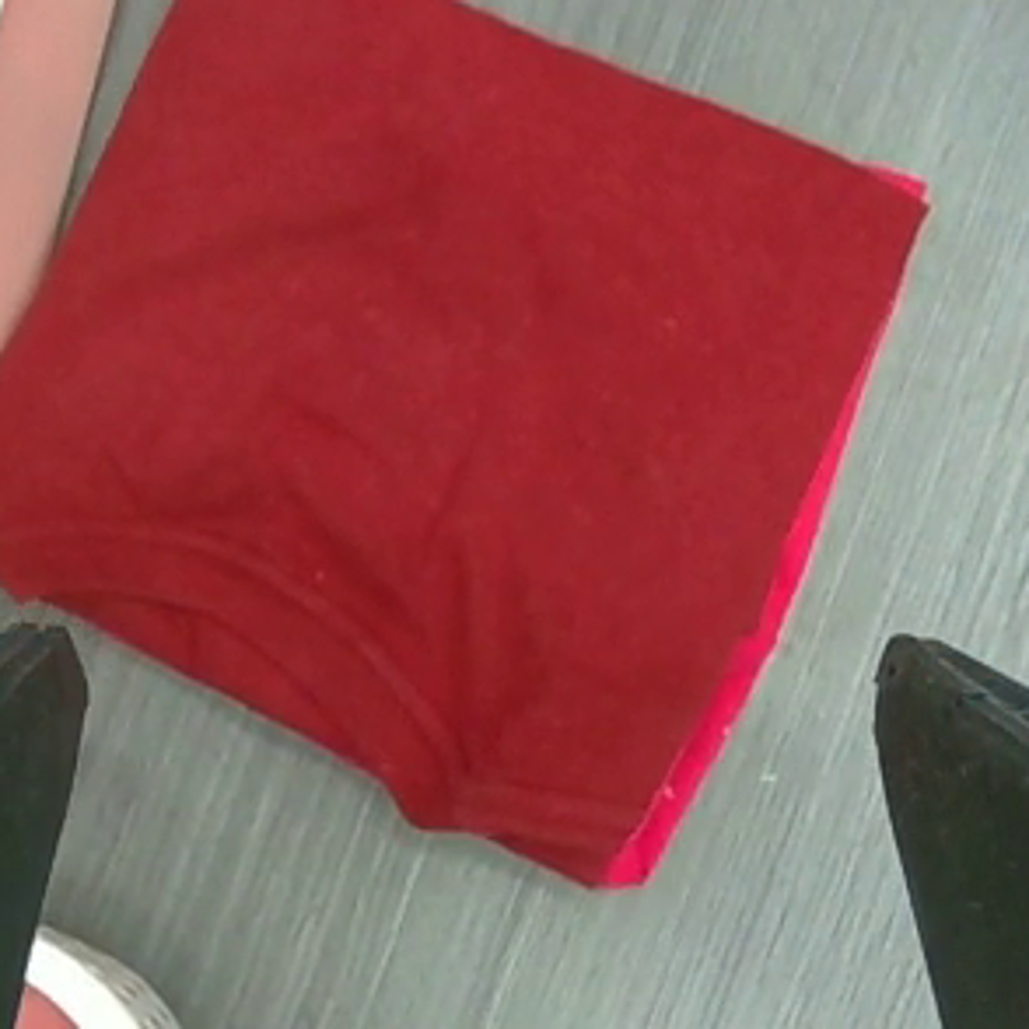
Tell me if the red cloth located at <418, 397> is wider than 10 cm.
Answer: yes
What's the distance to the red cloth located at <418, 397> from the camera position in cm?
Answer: 39.9 cm from the camera.
